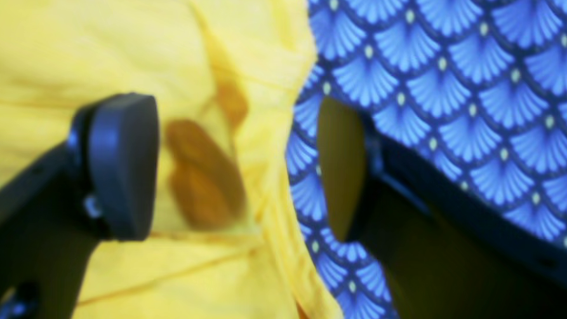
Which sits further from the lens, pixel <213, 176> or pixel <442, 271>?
Pixel <213, 176>
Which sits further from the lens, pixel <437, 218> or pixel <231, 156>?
Pixel <231, 156>
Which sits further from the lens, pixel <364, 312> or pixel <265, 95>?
Pixel <364, 312>
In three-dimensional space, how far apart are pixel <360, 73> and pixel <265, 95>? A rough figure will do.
About 0.05 meters
